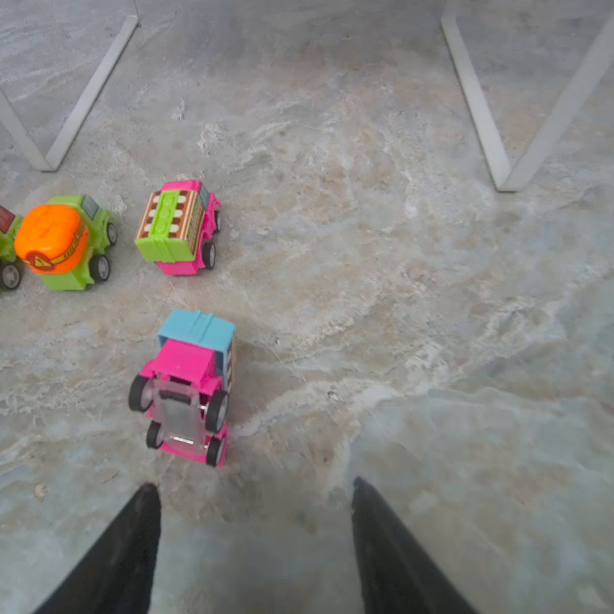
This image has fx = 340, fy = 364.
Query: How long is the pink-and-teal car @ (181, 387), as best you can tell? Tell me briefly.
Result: Somewhere around 2.1 inches.
